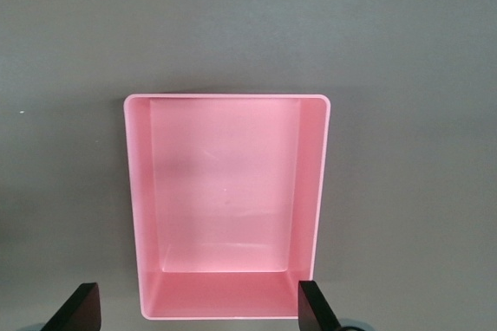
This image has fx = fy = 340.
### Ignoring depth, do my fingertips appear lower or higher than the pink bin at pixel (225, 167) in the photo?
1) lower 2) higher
1

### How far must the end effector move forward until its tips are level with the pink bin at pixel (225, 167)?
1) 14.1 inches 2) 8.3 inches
1

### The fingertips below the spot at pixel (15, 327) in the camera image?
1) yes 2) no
2

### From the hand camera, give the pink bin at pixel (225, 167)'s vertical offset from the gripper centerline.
0.6 inches up

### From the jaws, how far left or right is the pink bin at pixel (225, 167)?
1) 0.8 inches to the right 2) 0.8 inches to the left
1

